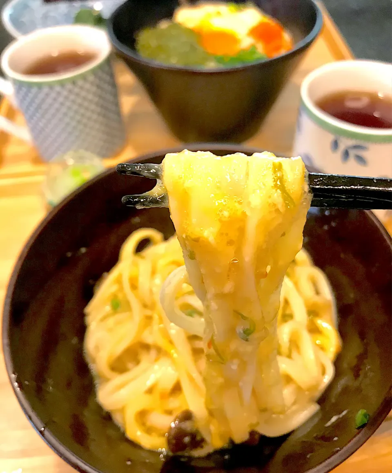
Give me a length estimate for the green garnish in glass dish at (90,18). Reply in plain English. Best guess, 24 mm.
Please report the distance between the lens and the green garnish in glass dish at (90,18). Reply in plain English. Around 500 mm.
Q: distance between the small glass dish at (69,174) and the green garnish in glass dish at (90,18)? Reply in plain English. They're about 143 mm apart.
